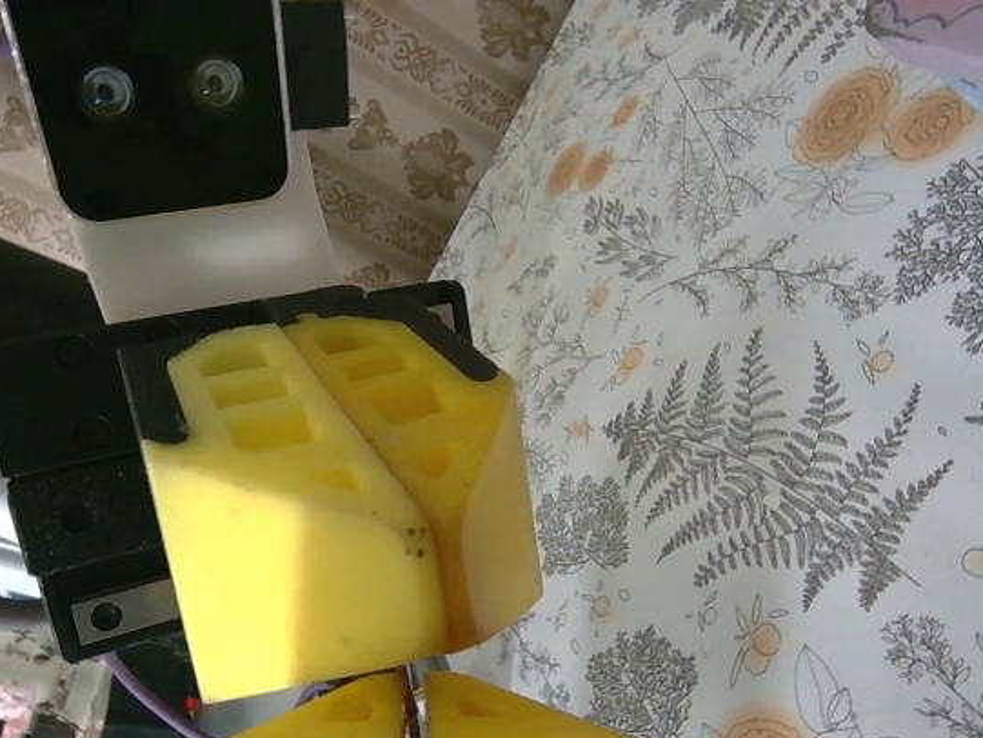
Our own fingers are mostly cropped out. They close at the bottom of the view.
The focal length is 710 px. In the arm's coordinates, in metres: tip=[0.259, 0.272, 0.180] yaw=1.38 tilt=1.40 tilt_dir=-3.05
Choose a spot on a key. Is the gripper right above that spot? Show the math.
Key: at (413, 720)
Spot straight below the gripper: (415, 706)
Offset right in the image ≈ 0.011 m
Offset up in the image ≈ -0.007 m
Image right, in the arm's axes = (cos(yaw), sin(yaw)) = (cos(1.38), sin(1.38)) = (0.190, 0.982)
Image up, in the arm's axes = (-sin(yaw), cos(yaw)) = (-0.982, 0.190)
Move = offset right × image right + offset up × image up = 0.011 × (0.190, 0.982) + (-0.007) × (-0.982, 0.190) = (0.009, 0.009) m
Goal = tip + move = (0.259, 0.272) + (0.009, 0.009) = (0.268, 0.281) m
Distance to move = √(0.009² + 0.009²) = 0.013 m
Lined up (within 0.02 m)? 0.013 < 0.02, so yes
